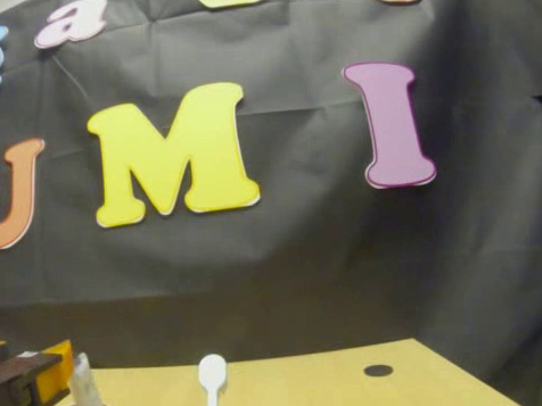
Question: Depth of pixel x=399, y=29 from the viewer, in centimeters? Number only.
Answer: 75.7

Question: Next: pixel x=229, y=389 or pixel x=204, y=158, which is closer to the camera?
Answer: pixel x=229, y=389

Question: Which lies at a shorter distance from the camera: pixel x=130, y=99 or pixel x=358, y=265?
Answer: pixel x=358, y=265

